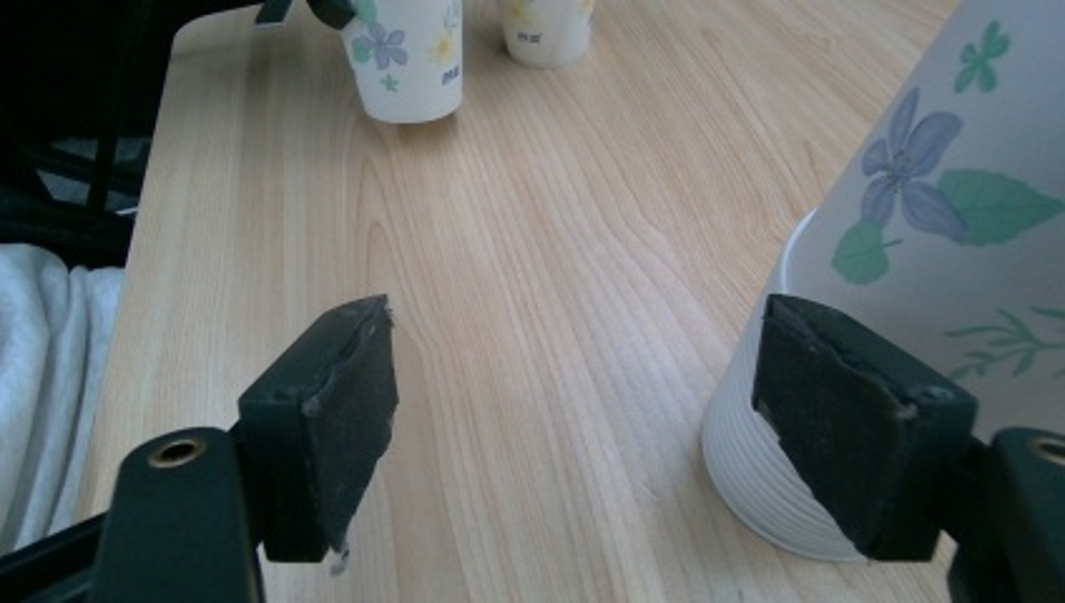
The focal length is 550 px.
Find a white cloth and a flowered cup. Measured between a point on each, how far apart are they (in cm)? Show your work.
White cloth: pixel (56, 300), depth: about 24.8 cm
Flowered cup: pixel (400, 38), depth: about 25.3 cm
Offset across the image: about 19.8 cm
Depth offset = 25.3 - 24.8 = 0.5 cm
Total distance = sqrt(offset across the image^2 + depth offset^2) = sqrt(19.8^2 + 0.5^2) = 19.8 cm
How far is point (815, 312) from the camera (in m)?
0.09
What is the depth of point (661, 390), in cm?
21.1
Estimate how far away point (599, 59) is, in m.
0.34
